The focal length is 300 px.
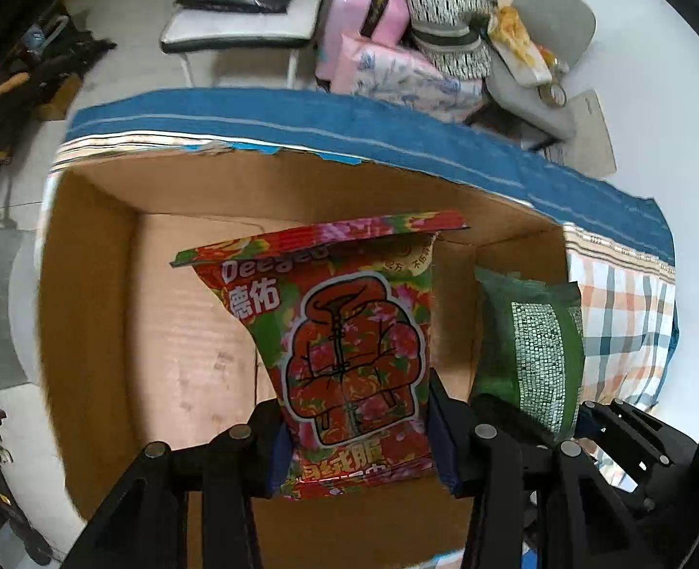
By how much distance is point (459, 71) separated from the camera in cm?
71.0

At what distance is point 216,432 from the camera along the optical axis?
0.22m

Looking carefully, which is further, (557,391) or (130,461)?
(130,461)

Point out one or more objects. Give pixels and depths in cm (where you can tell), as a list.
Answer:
- chair (242, 25)
- red flowered soft pack (353, 335): 9.3 cm
- pink suitcase (358, 20)
- open cardboard box (116, 282): 18.6 cm

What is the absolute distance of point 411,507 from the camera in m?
0.21

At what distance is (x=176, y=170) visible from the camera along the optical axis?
139 millimetres

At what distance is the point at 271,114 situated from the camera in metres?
0.24

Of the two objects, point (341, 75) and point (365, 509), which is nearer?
point (365, 509)

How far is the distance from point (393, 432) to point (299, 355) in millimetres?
47

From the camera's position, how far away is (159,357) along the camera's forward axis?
20.9cm

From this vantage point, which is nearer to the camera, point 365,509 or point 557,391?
point 557,391

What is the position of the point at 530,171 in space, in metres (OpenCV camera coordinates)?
(0.232, -0.150, 0.314)

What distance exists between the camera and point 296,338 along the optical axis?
9.0 cm

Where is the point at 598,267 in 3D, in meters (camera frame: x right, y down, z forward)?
(0.374, -0.031, 0.333)

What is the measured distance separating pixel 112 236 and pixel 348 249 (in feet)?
0.66

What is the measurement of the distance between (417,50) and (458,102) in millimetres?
234

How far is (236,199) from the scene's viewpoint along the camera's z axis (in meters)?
0.19
